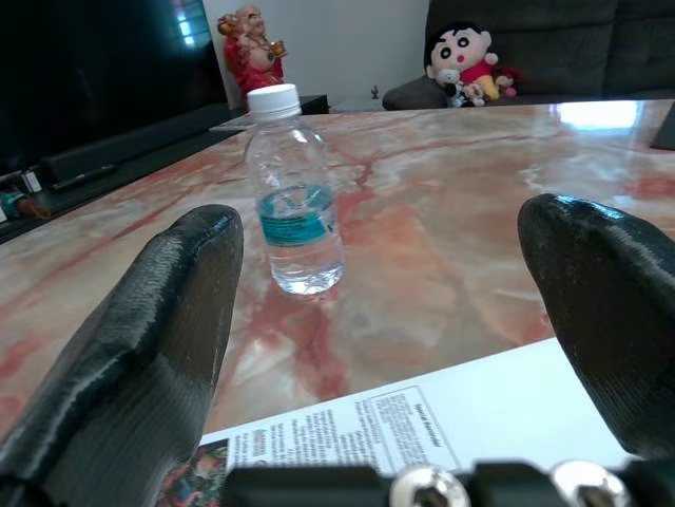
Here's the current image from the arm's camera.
longest dimension the bottle at (287, 163)
Options: 254 mm | 136 mm | 39 mm | 73 mm
=> 136 mm
Before I pick it up, is the bottle at (287, 163) wider than 94 mm?
Options: Yes | No
=> No
Work out how far the bottle at (287, 163) is from the camera's viewpoint.
Options: 407 mm | 263 mm
=> 263 mm
